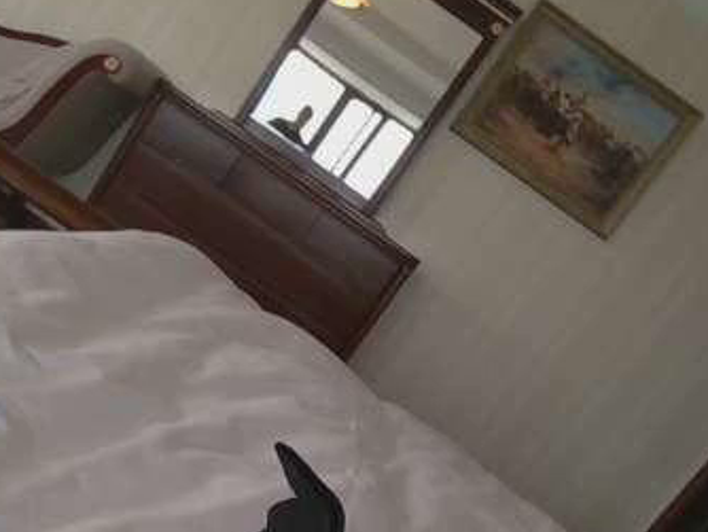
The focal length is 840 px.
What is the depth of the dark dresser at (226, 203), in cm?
307.8
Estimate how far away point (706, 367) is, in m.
3.52
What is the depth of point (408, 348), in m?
3.59
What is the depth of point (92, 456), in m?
0.60
